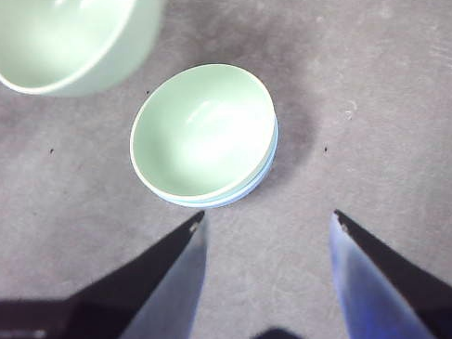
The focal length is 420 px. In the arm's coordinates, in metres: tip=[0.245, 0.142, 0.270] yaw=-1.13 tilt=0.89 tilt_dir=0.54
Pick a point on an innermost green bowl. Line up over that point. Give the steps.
Innermost green bowl: pixel (201, 135)
Going straight down, the gripper lands at: (299, 318)
Offset right in the picture ≈ -0.098 m
Offset up in the picture ≈ 0.176 m
Picture right, in the arm's axes = (cos(yaw), sin(yaw)) = (cos(-1.13), sin(-1.13)) = (0.427, -0.904)
Picture up, in the arm's axes = (-sin(yaw), cos(yaw)) = (0.904, 0.427)
Move = offset right × picture right + offset up × picture up = -0.098 × (0.427, -0.904) + 0.176 × (0.904, 0.427) = (0.117, 0.164) m
Target = tip + move = (0.245, 0.142) + (0.117, 0.164) = (0.362, 0.306) m
Length of the move = √(0.117² + 0.164²) = 0.201 m
Lined up before moving (within 0.02 m)? 0.201 ≥ 0.02, so no
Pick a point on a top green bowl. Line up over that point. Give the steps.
Top green bowl: pixel (68, 32)
Going straight down, the gripper lands at: (299, 318)
Offset right in the picture ≈ -0.192 m
Offset up in the picture ≈ 0.216 m
Picture right, in the arm's axes = (cos(yaw), sin(yaw)) = (cos(-1.13), sin(-1.13)) = (0.427, -0.904)
Picture up, in the arm's axes = (-sin(yaw), cos(yaw)) = (0.904, 0.427)
Move = offset right × picture right + offset up × picture up = -0.192 × (0.427, -0.904) + 0.216 × (0.904, 0.427) = (0.113, 0.266) m
Target = tip + move = (0.245, 0.142) + (0.113, 0.266) = (0.358, 0.408) m
Length of the move = √(0.113² + 0.266²) = 0.289 m
Lined up before moving (within 0.02 m)? 0.289 ≥ 0.02, so no
